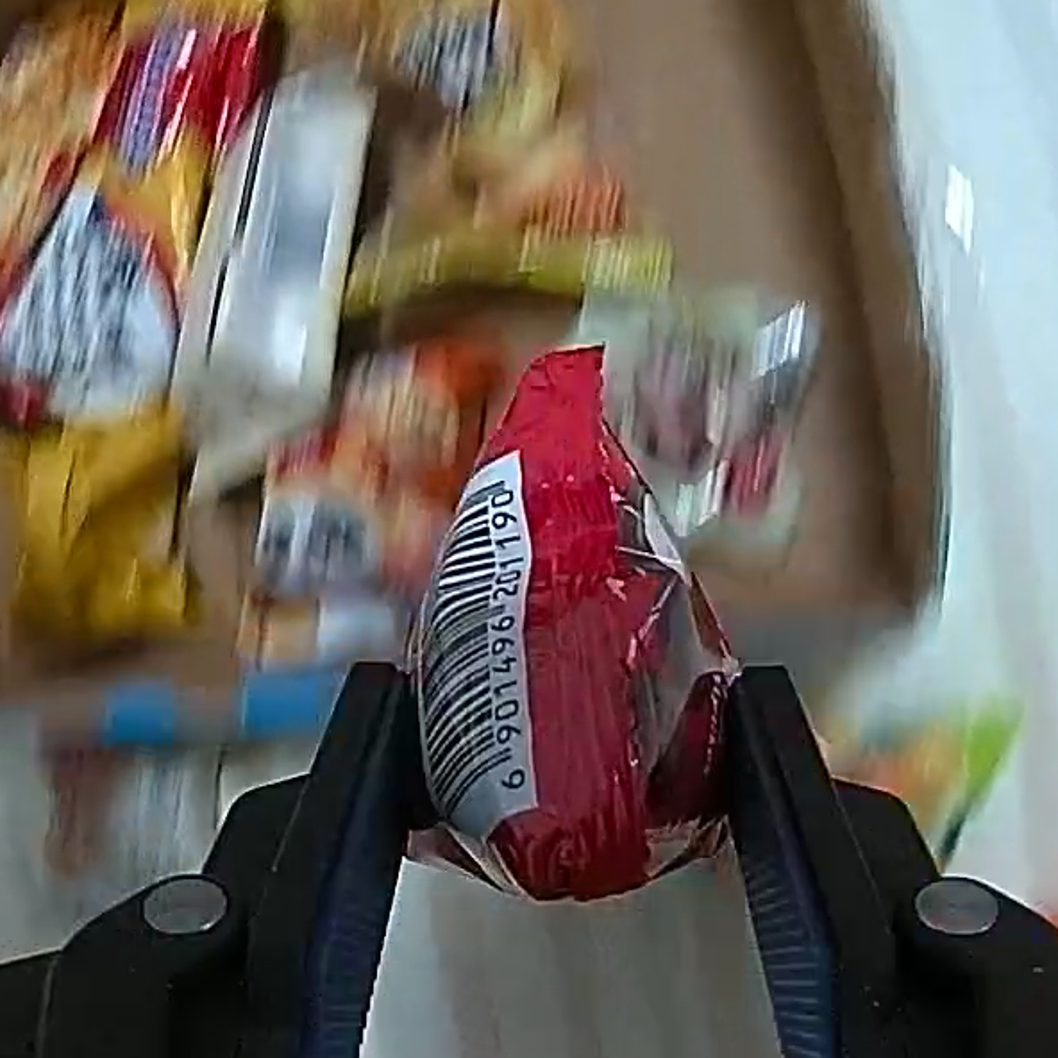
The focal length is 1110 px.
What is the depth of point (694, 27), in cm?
30.8
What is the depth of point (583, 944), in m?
0.29
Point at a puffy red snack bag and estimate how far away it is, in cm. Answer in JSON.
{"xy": [563, 651], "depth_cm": 9.8}
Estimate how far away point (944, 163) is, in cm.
29.2
